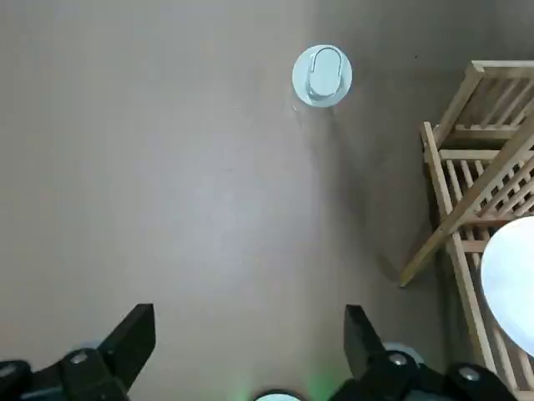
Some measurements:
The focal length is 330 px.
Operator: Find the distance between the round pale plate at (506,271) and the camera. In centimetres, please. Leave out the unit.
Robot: 41.3
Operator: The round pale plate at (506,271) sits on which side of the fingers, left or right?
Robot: right
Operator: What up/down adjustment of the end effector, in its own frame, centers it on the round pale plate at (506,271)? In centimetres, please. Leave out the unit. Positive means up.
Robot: -6.6
